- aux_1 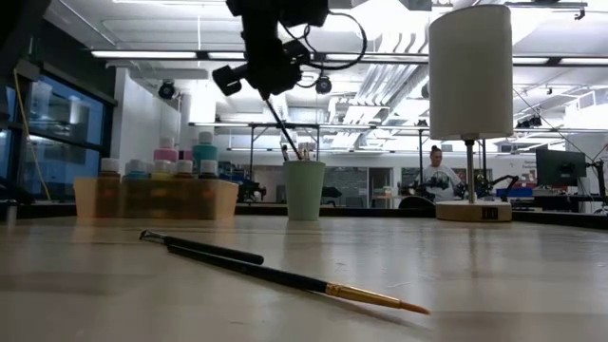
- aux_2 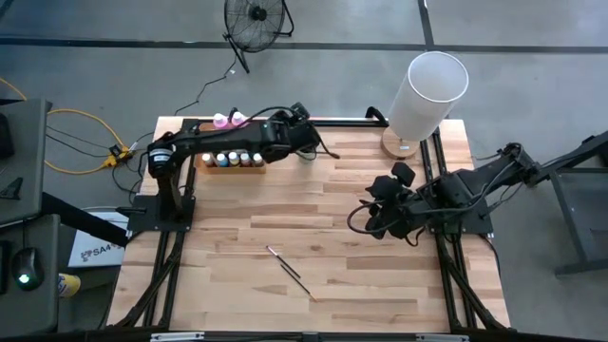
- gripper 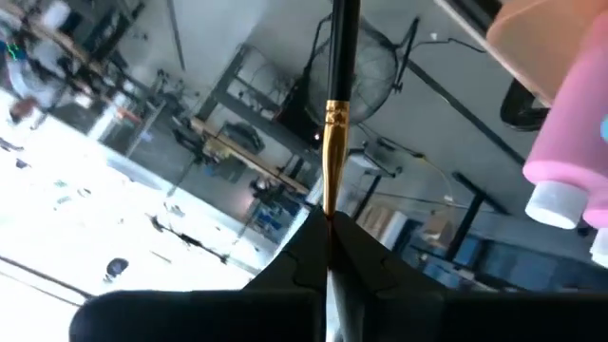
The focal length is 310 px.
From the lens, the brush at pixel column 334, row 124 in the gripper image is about 0.3 ft away.
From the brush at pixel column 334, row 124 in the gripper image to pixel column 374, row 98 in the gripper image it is 4.9 ft.
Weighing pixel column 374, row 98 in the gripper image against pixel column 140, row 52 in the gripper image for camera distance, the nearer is pixel column 374, row 98 in the gripper image.
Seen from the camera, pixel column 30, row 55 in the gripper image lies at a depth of 9.6 ft.
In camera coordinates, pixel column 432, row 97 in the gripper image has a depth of 6.3 ft.
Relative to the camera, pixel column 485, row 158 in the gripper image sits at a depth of 7.3 ft.
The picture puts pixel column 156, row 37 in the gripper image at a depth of 12.3 ft.
